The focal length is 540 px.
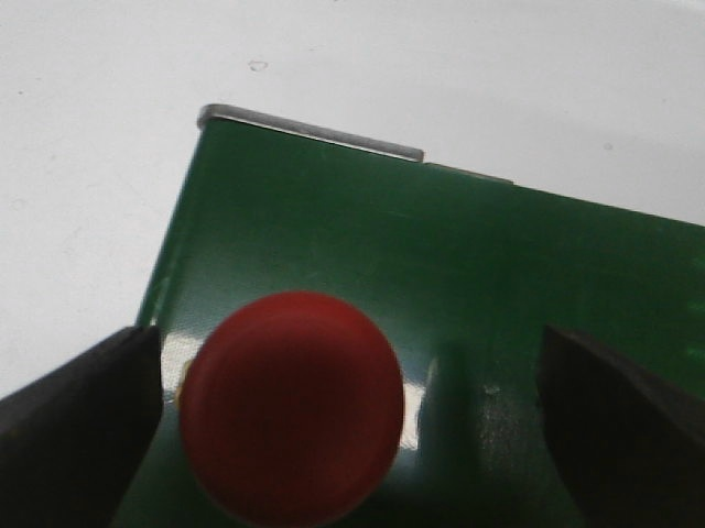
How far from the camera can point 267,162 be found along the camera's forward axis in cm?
18.6

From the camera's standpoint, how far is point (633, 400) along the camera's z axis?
0.253 feet

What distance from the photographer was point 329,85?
0.906ft

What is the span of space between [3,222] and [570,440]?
0.248 metres

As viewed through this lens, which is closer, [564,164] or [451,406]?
[451,406]

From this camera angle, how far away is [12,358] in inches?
8.99

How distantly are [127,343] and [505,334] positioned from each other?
0.123m

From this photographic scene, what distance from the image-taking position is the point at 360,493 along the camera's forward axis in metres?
0.101

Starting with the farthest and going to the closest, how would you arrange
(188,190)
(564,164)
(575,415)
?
(564,164) → (188,190) → (575,415)

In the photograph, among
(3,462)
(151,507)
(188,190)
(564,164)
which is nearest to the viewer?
(3,462)

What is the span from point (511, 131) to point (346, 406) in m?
0.209

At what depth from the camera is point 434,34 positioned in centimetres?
29.0

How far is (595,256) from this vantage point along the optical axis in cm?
18.6

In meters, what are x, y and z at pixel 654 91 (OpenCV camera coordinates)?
(0.160, -0.078, 0.288)

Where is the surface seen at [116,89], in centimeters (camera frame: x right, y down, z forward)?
(-11.5, -7.3, 26.5)

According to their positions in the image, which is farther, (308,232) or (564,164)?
(564,164)

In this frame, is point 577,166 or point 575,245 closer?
point 575,245

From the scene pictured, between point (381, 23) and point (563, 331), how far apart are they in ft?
0.767

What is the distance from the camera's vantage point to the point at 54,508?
0.235 ft

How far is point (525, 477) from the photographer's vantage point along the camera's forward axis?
16.5 centimetres

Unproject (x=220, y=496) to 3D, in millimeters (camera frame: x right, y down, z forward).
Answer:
(-24, 47, 100)

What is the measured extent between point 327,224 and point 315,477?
9.6cm

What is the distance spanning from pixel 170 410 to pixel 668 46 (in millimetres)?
307
